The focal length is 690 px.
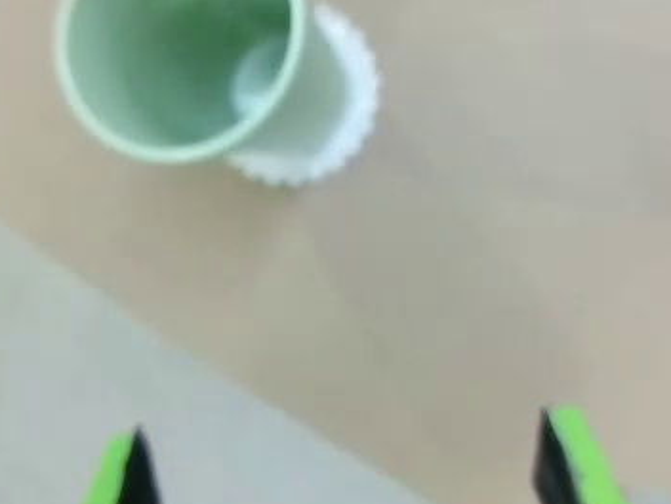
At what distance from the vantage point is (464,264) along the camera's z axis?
0.351 metres

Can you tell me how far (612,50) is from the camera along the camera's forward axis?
323 mm

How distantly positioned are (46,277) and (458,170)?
24.4 centimetres

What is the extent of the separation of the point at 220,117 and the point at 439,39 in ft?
0.388

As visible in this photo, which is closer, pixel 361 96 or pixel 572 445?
pixel 572 445

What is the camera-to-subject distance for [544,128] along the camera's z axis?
336 mm

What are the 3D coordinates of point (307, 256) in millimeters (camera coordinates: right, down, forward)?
(-14, 3, 354)

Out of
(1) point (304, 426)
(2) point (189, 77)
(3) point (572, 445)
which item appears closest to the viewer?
(3) point (572, 445)

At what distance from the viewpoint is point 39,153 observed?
0.360m

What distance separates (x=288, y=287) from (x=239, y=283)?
26mm

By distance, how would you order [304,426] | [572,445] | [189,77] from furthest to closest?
[304,426] → [189,77] → [572,445]

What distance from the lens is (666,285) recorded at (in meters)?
0.335

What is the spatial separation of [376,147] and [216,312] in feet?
0.391

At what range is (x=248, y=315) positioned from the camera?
0.360m

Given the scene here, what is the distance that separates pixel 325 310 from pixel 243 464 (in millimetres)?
110

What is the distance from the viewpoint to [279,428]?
38.5cm

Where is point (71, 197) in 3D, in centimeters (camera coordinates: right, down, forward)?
(-14.4, -2.9, 36.0)

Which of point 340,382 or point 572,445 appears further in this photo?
point 340,382

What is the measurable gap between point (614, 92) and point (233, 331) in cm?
23.3

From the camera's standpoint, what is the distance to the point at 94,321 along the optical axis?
1.281 ft

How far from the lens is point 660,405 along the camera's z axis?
0.344 m

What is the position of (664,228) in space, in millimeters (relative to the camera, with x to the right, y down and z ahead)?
(170, -10, 331)
